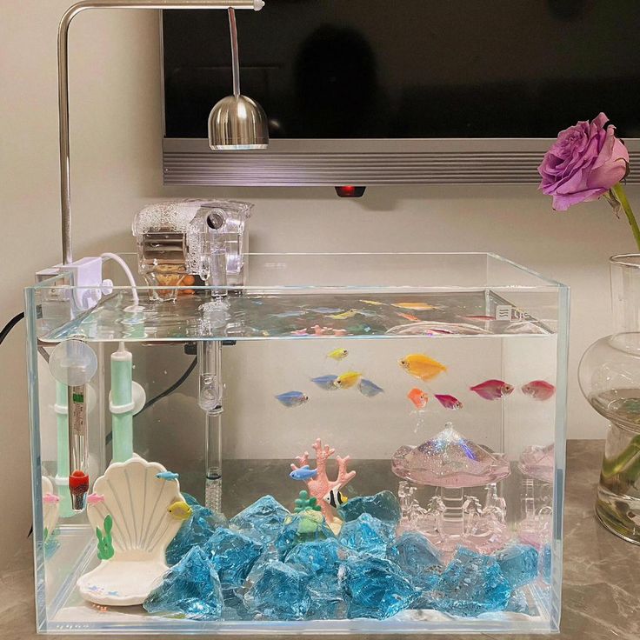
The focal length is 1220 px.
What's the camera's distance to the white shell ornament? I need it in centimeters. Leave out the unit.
76.8

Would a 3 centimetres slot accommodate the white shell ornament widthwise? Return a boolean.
false

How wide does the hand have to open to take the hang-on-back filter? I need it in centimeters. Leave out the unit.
8.2

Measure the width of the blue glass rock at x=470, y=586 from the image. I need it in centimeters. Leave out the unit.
5.3

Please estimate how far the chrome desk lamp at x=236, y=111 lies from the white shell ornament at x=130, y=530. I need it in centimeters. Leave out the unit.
28.9

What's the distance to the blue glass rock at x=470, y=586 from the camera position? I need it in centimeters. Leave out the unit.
74.1

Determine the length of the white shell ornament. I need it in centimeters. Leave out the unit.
9.3

